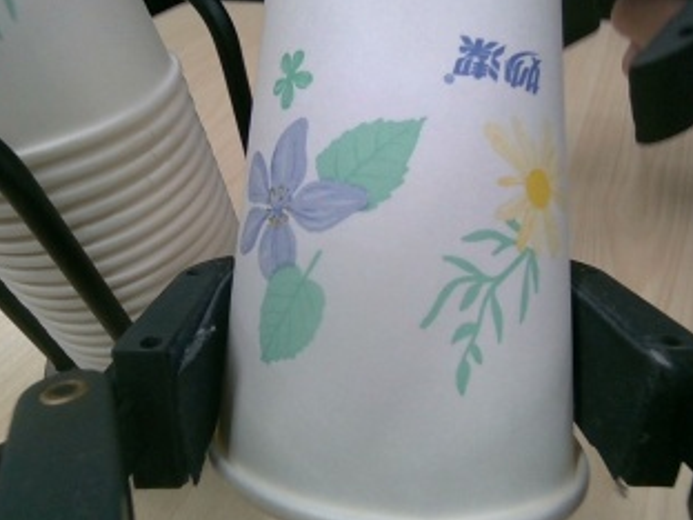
Operator: From this vantage point, how far off is the cup at <403, 214>? Use inches. Round it.
Robot: Approximately 2 inches.
Operator: How far does point <72, 294> lie from the point of view of this shot? Use inches. Round it.
Robot: About 5 inches from the camera.
Operator: Please estimate how far point <500, 307> lies from point <587, 421>. Use inches. Round it.
Robot: Approximately 1 inch.
Operator: what is distance between the cup at <403, 214> and point <667, 105>
Use inches. Round it.
Robot: ~3 inches
Operator: Distance of point <500, 307> from the lens? Use inches. Round it.
Robot: 2 inches or so.
Operator: What distance separates point <587, 421> from the camera? Use inches. Round it.
Robot: Approximately 3 inches.
Operator: Give me the range from the camera to point <667, 105>. Use inches. Round it.
Robot: Approximately 4 inches.
